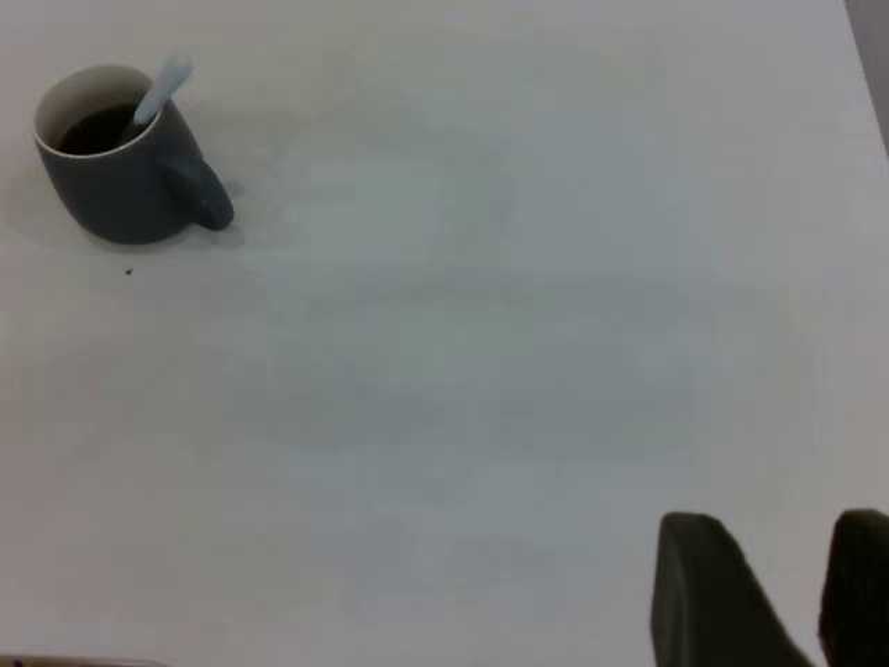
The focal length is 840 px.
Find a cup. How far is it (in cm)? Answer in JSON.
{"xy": [134, 193], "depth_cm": 53.5}
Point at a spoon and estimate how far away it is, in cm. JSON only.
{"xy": [177, 68], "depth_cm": 51.2}
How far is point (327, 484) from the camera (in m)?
0.49
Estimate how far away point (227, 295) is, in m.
0.56
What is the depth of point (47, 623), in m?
0.46
